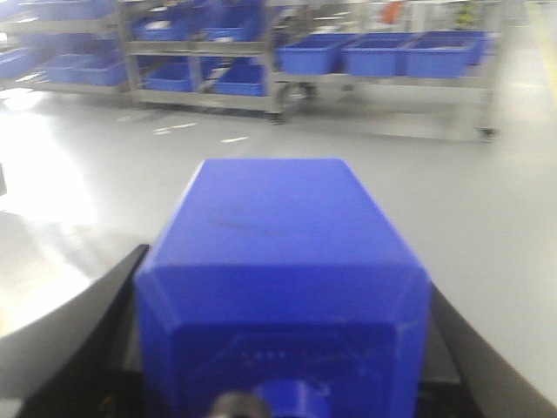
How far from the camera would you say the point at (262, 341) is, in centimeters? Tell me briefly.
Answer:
Along the camera's viewing axis, the point at (262, 341) is 6.8 cm out.
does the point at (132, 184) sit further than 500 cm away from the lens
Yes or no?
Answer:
No.
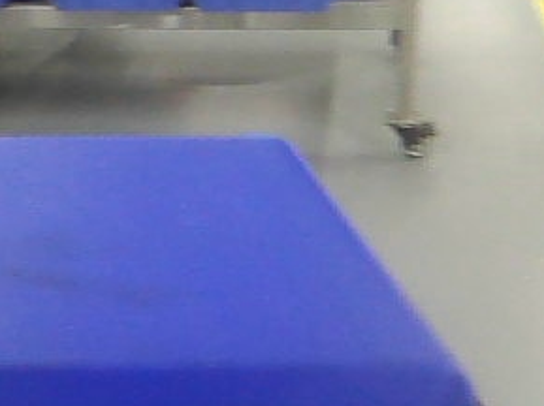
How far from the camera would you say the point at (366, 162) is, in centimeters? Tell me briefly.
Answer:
Along the camera's viewing axis, the point at (366, 162) is 233.6 cm out.
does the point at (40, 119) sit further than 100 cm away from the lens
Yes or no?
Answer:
Yes.
